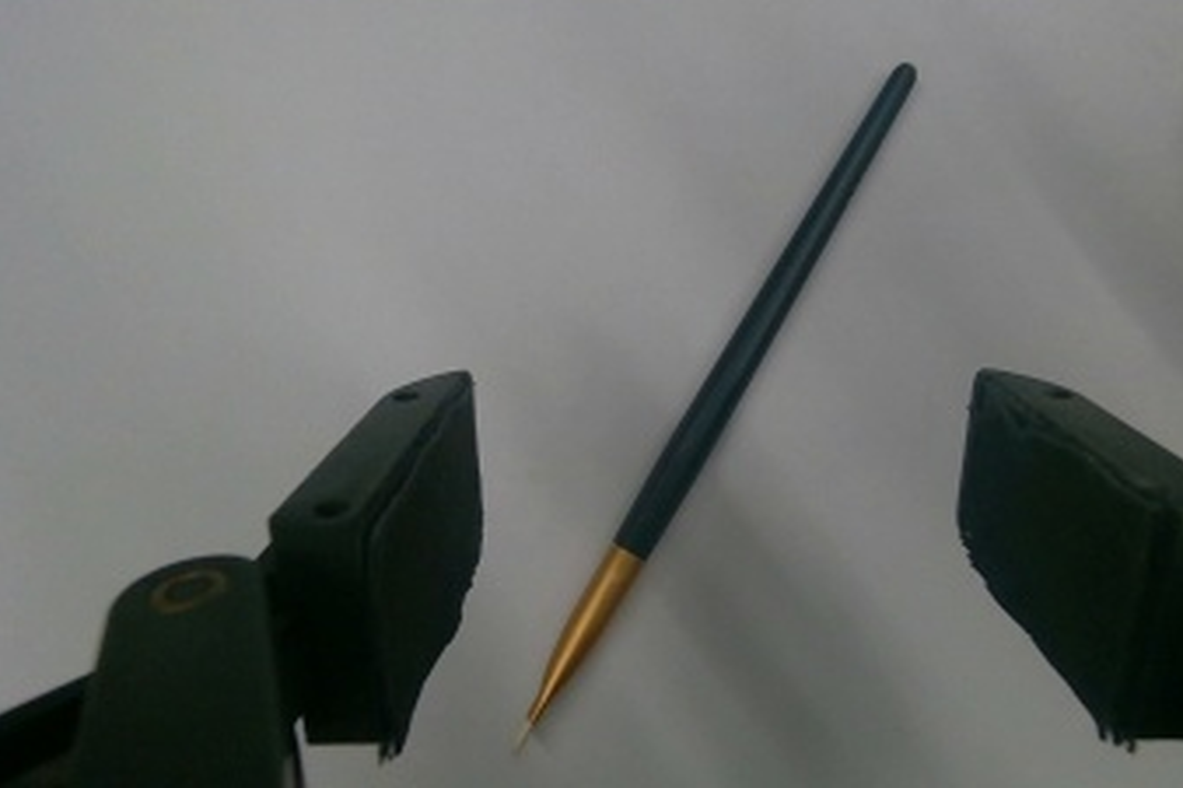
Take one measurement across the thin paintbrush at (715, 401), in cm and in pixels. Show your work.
True size ≈ 15.2 cm
Endpoints: (519, 739), (910, 68)
Size in pixels = √((910 − 519)² + (739 − 68)²) = 777 px
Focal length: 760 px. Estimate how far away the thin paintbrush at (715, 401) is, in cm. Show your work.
Depth = focal length × true size / size in pixels = 760 × 15.2 / 777 = 14.9 cm
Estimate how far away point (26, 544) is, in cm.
14.8
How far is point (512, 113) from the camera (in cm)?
15.5
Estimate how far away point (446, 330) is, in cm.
15.1
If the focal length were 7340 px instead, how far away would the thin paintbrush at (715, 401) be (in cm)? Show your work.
Depth = focal length × true size / size in pixels = 7340 × 15.2 / 777 = 143.6 cm
